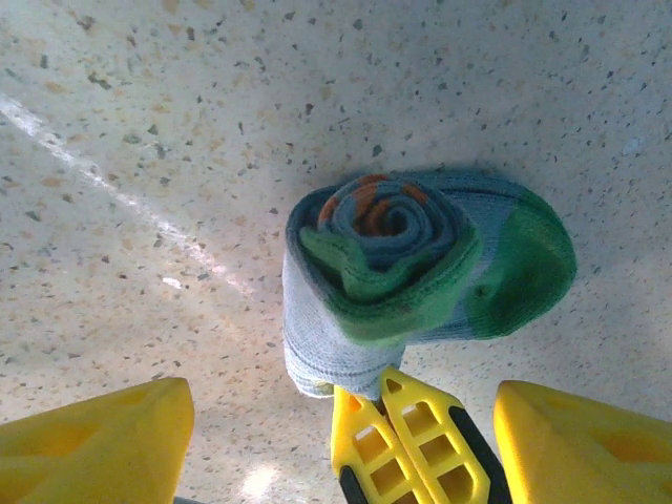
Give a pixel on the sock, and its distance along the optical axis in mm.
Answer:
[420,263], 109 mm

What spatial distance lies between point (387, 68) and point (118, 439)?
114 millimetres

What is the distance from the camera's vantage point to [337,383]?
0.455ft

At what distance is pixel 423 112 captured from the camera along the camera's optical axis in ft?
0.440

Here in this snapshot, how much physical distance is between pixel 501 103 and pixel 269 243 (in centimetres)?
9.5

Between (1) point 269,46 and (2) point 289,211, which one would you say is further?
(2) point 289,211

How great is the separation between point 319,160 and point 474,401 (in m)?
0.204

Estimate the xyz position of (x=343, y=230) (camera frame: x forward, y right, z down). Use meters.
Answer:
(0.112, 0.002, -0.006)

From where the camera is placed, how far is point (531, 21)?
12.7 cm

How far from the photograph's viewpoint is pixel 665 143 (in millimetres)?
177

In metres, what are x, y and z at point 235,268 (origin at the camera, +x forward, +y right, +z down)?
(0.147, -0.036, 0.006)

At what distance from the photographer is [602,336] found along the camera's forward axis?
26.4 cm

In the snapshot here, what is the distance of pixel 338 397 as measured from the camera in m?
0.155

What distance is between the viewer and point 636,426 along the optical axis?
0.225ft

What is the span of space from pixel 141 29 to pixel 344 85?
55mm

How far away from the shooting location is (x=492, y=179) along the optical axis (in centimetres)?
15.3

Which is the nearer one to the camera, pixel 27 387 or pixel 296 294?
pixel 296 294

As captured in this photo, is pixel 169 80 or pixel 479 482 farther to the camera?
pixel 479 482
